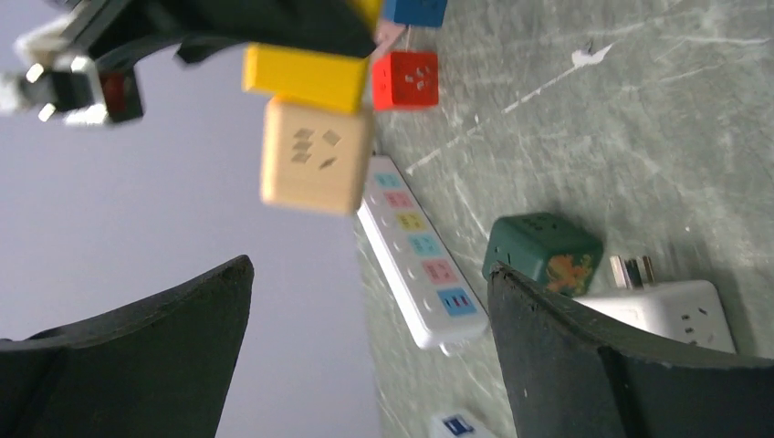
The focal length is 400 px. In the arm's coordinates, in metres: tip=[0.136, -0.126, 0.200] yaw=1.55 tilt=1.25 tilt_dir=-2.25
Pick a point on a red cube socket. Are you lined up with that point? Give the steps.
Red cube socket: pixel (404, 73)
Spot straight below the gripper: (692, 221)
Gap right in the picture ≈ -0.292 m
Gap up in the picture ≈ 0.100 m
Picture right, in the arm's axes = (cos(yaw), sin(yaw)) = (cos(1.55), sin(1.55)) = (0.021, 1.000)
Picture up, in the arm's axes = (-sin(yaw), cos(yaw)) = (-1.000, 0.021)
Move = gap right * picture right + gap up * picture up = -0.292 * (0.021, 1.000) + 0.100 * (-1.000, 0.021) = (-0.106, -0.290) m
Goal = tip + move = (0.136, -0.126) + (-0.106, -0.290) = (0.030, -0.416) m
Length of the move = sqrt((-0.106)^2 + (-0.290)^2) = 0.309 m
Lined up (within 0.02 m)? 0.309 >= 0.02, so no
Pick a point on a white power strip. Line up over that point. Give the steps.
White power strip: pixel (447, 319)
Spot straight below the gripper: (692, 221)
Gap right in the picture ≈ -0.166 m
Gap up in the picture ≈ -0.137 m
Picture right, in the arm's axes = (cos(yaw), sin(yaw)) = (cos(1.55), sin(1.55)) = (0.021, 1.000)
Picture up, in the arm's axes = (-sin(yaw), cos(yaw)) = (-1.000, 0.021)
Move = gap right * picture right + gap up * picture up = -0.166 * (0.021, 1.000) + (-0.137) * (-1.000, 0.021) = (0.134, -0.169) m
Goal = tip + move = (0.136, -0.126) + (0.134, -0.169) = (0.270, -0.295) m
Length of the move = sqrt(0.134^2 + (-0.169)^2) = 0.216 m
Already lined up (within 0.02 m)? 0.216 >= 0.02, so no
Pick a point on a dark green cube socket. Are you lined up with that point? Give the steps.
Dark green cube socket: pixel (538, 244)
Spot straight below the gripper: (692, 221)
Gap right in the picture ≈ -0.060 m
Gap up in the picture ≈ -0.026 m
Picture right, in the arm's axes = (cos(yaw), sin(yaw)) = (cos(1.55), sin(1.55)) = (0.021, 1.000)
Picture up, in the arm's axes = (-sin(yaw), cos(yaw)) = (-1.000, 0.021)
Move = gap right * picture right + gap up * picture up = -0.060 * (0.021, 1.000) + (-0.026) * (-1.000, 0.021) = (0.025, -0.061) m
Goal = tip + move = (0.136, -0.126) + (0.025, -0.061) = (0.161, -0.187) m
Length of the move = sqrt(0.025^2 + (-0.061)^2) = 0.066 m
Lined up (within 0.02 m)? 0.066 >= 0.02, so no
